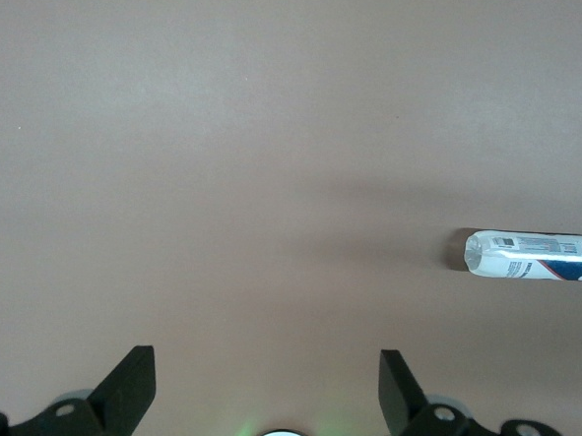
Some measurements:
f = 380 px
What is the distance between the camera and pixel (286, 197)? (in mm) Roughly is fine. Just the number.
631
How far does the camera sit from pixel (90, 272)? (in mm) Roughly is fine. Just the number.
657
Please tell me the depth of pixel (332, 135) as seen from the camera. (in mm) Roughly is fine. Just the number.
610
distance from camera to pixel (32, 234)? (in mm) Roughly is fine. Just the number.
642
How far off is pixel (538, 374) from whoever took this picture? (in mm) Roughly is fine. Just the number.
708
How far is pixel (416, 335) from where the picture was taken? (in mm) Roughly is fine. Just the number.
689
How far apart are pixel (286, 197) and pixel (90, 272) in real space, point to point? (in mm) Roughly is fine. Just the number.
365
